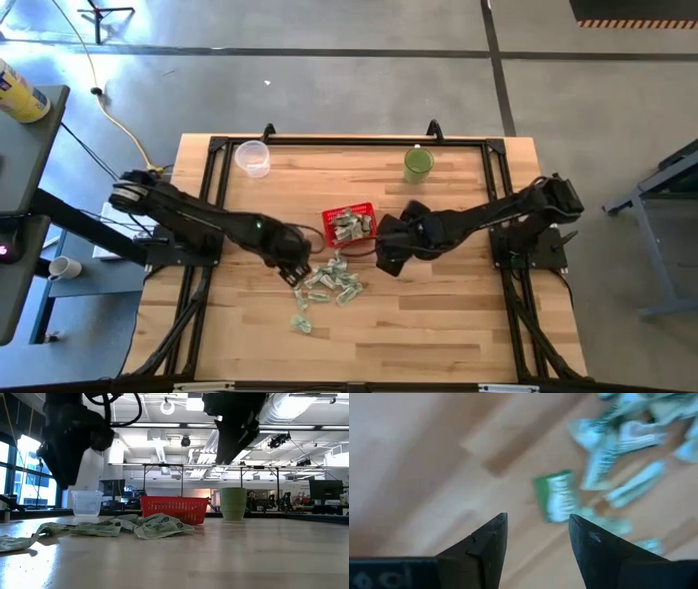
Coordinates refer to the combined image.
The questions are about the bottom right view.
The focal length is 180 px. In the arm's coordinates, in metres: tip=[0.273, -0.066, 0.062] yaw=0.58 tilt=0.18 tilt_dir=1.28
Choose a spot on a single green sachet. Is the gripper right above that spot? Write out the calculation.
Single green sachet: pixel (557, 496)
Where the gripper would land: (526, 496)
Error right in the image ≈ 0.029 m
Error up in the image ≈ 0.001 m
Image right, in the arm's axes = (cos(yaw), sin(yaw)) = (cos(0.58), sin(0.58)) = (0.836, 0.548)
Image up, in the arm's axes = (-sin(yaw), cos(yaw)) = (-0.548, 0.836)
Move = error right × image right + error up × image up = 0.029 × (0.836, 0.548) + 0.001 × (-0.548, 0.836) = (0.024, 0.017) m
New position = tip + move = (0.273, -0.066) + (0.024, 0.017) = (0.297, -0.049) m
Length of the move = √(0.024² + 0.017²) = 0.029 m
Lined up (within 0.02 m)? 0.029 ≥ 0.02, so no
